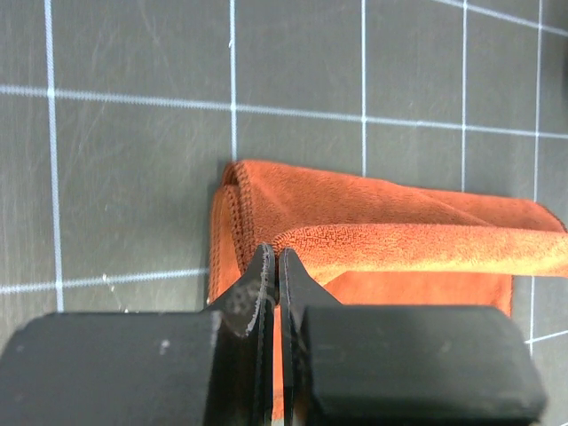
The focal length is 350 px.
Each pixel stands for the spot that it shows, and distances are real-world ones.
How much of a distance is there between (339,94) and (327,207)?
0.092 metres

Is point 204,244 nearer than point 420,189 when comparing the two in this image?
Yes

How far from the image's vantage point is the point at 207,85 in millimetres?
226

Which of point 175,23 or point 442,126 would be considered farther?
point 442,126

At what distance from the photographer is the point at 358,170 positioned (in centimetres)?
27.3

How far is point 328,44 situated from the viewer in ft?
0.847

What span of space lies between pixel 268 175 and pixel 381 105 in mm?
119

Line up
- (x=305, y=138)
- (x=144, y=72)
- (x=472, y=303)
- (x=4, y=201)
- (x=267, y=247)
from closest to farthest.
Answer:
(x=267, y=247) < (x=4, y=201) < (x=144, y=72) < (x=305, y=138) < (x=472, y=303)

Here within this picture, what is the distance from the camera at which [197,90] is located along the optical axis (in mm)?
223

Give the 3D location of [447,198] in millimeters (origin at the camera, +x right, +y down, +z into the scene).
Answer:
(140, -14, 299)

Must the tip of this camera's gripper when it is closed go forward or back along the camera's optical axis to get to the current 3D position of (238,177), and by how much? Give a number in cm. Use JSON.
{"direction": "forward", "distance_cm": 6.5}

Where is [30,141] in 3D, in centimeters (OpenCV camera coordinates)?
(-14.0, -4.0, 19.0)

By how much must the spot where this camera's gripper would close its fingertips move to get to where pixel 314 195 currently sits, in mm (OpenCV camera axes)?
(23, -31, 85)

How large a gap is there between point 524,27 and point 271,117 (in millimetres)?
289

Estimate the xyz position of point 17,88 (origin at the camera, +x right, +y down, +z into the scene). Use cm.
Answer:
(-14.5, -6.9, 18.7)

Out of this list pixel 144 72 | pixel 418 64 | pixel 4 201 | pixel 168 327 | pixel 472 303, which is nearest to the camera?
pixel 168 327

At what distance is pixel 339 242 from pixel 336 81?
0.513 feet

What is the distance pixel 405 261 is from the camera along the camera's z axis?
0.167 metres

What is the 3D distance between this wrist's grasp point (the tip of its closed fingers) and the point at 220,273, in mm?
88

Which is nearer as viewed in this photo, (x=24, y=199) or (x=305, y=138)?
(x=24, y=199)

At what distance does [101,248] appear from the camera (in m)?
0.205

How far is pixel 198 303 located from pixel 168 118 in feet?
0.395

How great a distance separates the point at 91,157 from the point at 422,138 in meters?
0.250

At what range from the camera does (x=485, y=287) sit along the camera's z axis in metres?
0.326

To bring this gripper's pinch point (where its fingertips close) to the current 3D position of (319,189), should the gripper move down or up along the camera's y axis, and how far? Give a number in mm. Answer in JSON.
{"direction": "up", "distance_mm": 36}

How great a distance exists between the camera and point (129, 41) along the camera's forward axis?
0.207 meters

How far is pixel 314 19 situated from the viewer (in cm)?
25.3
